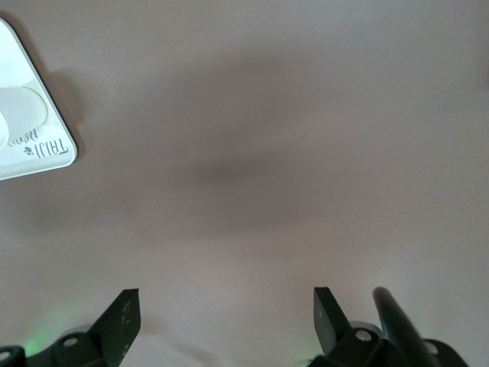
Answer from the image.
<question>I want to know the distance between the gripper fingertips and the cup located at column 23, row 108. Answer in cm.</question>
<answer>41.5</answer>
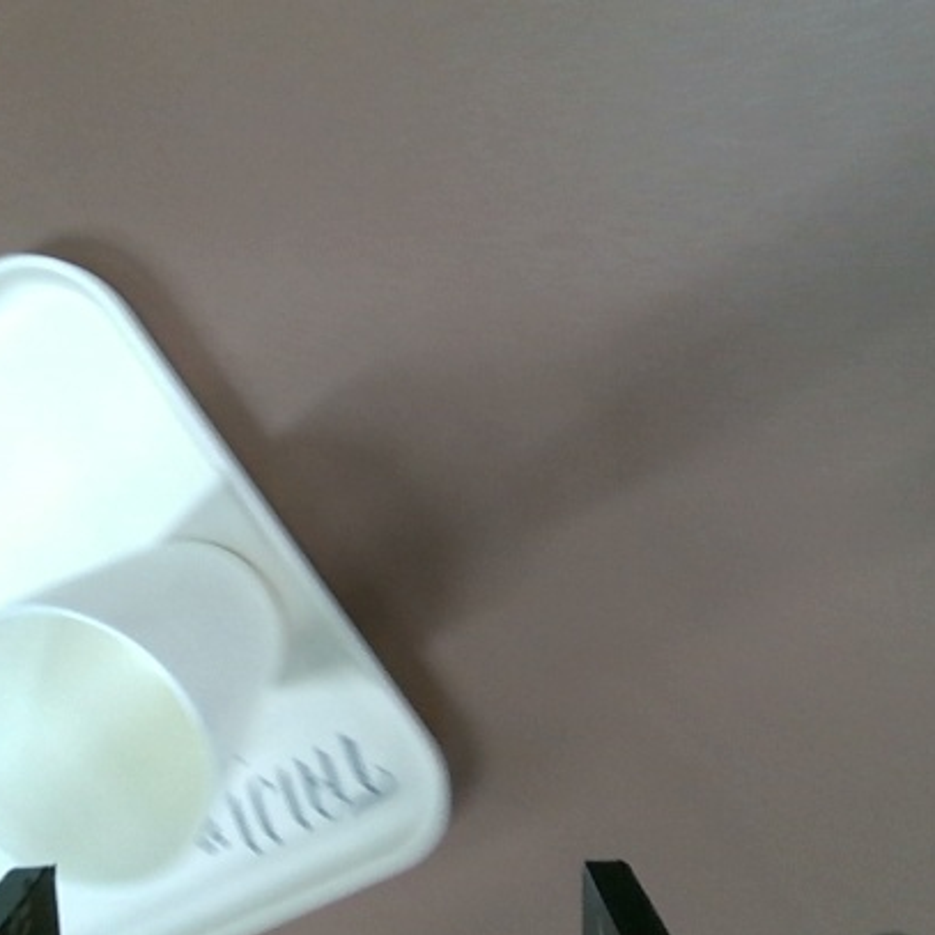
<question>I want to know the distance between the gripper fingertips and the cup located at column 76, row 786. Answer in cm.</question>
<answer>8.0</answer>
